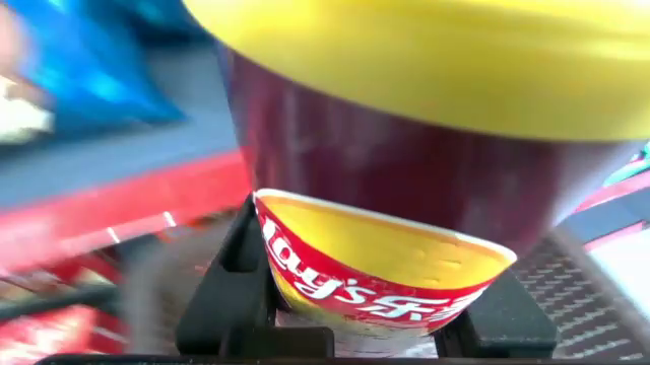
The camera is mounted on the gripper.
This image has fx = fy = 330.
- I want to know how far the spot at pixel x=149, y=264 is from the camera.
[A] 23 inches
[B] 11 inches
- B
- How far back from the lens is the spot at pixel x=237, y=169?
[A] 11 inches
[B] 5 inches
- A
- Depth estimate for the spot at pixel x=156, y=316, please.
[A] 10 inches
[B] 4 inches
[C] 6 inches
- A
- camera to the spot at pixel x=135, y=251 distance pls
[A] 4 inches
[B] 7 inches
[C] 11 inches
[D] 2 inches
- C
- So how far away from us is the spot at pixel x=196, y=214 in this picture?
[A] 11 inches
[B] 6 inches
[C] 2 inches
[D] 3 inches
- A
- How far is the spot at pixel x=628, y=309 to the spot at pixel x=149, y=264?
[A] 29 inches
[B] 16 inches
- B
